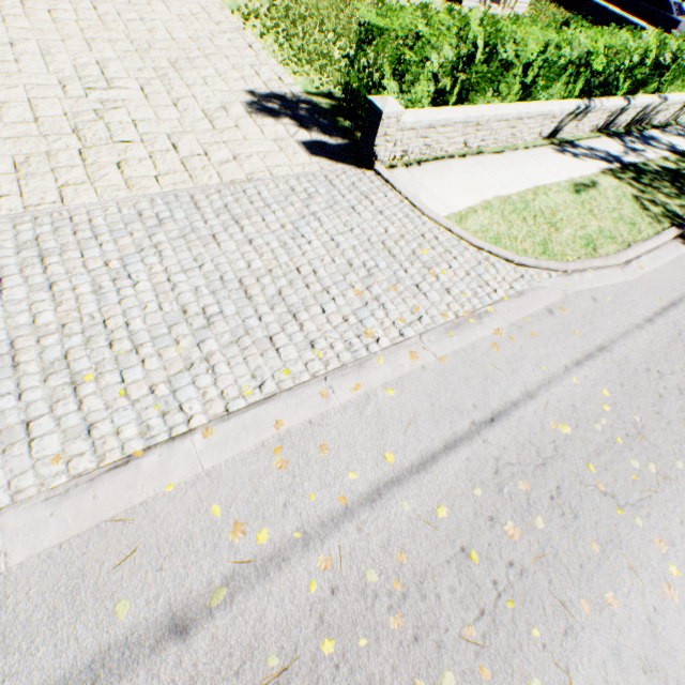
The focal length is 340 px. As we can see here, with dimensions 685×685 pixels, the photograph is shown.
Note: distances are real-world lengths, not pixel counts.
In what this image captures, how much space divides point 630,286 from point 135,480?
748 centimetres

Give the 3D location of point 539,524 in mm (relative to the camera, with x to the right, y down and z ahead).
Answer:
(1873, 1731, 3248)

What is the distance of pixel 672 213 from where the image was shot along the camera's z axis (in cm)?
742

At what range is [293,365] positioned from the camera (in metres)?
3.60

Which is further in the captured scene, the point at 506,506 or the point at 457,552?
the point at 506,506

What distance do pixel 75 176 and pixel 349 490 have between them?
16.8 ft

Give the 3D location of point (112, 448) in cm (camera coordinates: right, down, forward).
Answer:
(-189, 88, 282)

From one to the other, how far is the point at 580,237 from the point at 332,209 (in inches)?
177

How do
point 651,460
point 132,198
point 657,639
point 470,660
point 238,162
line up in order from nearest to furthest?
point 470,660 < point 657,639 < point 651,460 < point 132,198 < point 238,162

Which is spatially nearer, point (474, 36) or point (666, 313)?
point (666, 313)

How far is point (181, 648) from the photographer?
7.56 feet

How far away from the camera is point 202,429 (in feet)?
10.1

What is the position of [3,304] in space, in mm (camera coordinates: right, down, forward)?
(-3228, -362, 3264)

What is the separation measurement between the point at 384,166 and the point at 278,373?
442 cm

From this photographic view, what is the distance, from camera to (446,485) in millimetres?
3268

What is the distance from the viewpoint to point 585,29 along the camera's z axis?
7.41 metres

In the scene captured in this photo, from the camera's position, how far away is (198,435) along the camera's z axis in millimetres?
3033

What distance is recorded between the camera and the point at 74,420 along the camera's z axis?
2859 millimetres

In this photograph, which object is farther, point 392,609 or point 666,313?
point 666,313

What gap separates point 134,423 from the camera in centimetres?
296

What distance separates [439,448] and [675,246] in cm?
734

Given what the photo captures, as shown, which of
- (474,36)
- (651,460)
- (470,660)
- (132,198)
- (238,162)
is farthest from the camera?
(474,36)

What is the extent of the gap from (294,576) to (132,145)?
589 centimetres
